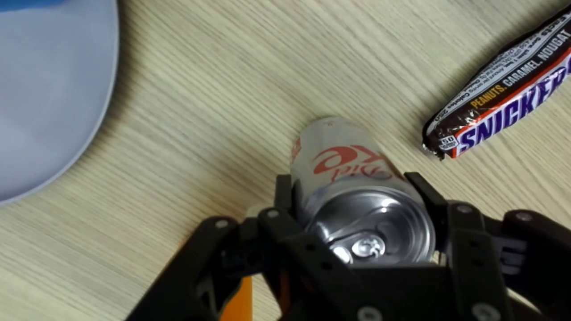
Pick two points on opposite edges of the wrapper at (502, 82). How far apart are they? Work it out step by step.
Physical size ≈ 3.8 cm
Opposite edges: (487, 63), (527, 114)
Size in pixels = √((527 - 487)² + (114 - 63)²) = 65 px
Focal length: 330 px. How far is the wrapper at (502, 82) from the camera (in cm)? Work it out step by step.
Distance from the camera = focal length × physical size / size in pixels = 330 × 3.8 / 65 = 19.3 cm
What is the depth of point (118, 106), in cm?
21.4
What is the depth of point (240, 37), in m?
0.199
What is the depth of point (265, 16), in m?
0.195
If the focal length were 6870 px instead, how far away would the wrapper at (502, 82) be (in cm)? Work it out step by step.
Distance from the camera = focal length × physical size / size in pixels = 6870 × 3.8 / 65 = 401.6 cm
